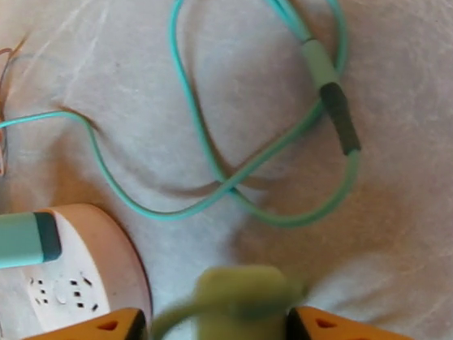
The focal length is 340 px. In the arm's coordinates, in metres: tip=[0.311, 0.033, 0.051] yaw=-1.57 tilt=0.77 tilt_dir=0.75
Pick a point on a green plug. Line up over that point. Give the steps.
Green plug: pixel (243, 302)
Where the gripper would land: (221, 311)
Error right in the picture ≈ 0.007 m
Error up in the picture ≈ 0.005 m
Picture right, in the arm's axes = (cos(yaw), sin(yaw)) = (cos(-1.57), sin(-1.57)) = (0.001, -1.000)
Picture up, in the arm's axes = (-sin(yaw), cos(yaw)) = (1.000, 0.001)
Move = error right · picture right + error up · picture up = 0.007 · (0.001, -1.000) + 0.005 · (1.000, 0.001) = (0.005, -0.007) m
Target = tip + move = (0.311, 0.033) + (0.005, -0.007) = (0.316, 0.026) m
Distance to move = √(0.005² + (-0.007)²) = 0.009 m
Lined up already (within 0.02 m)? 0.009 < 0.02, so yes
